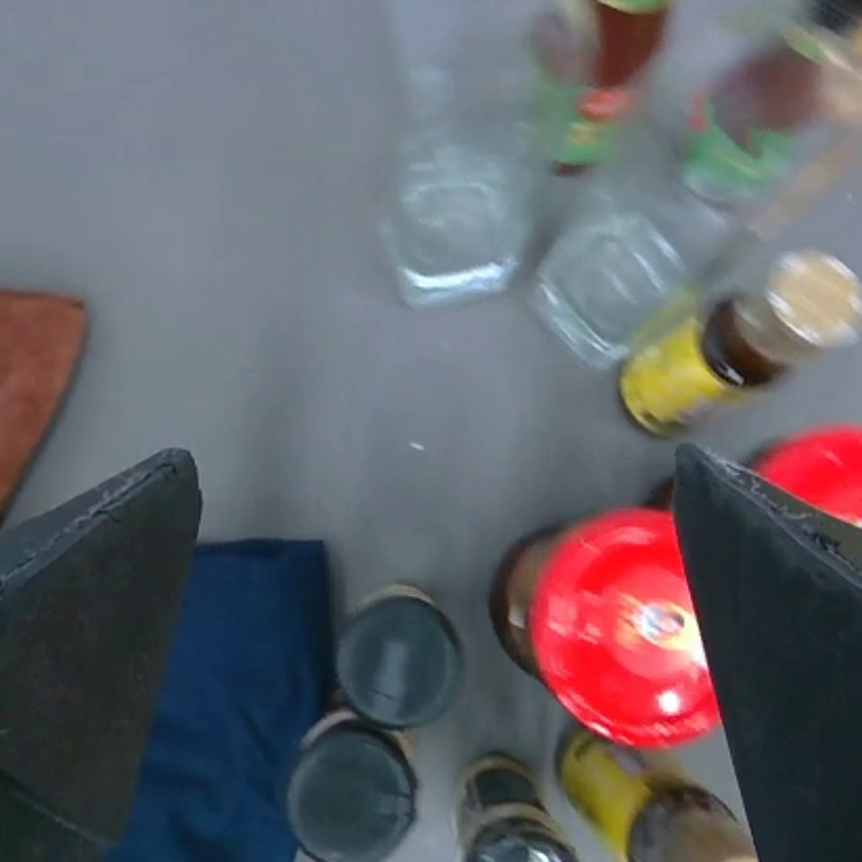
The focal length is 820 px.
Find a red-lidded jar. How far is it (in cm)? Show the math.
Position in the image: (614, 630)
Edges: (587, 521), (641, 745)
Span in pixels = sqrt((641 - 587)^2 + (745 - 521)^2) = 230 px
Real span: about 6.3 cm
Depth = focal length * real span / span in pixels = 820 * 6.3 / 230 = 22.5 cm
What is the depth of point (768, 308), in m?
0.24
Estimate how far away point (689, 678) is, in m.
0.23
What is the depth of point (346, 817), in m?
0.24
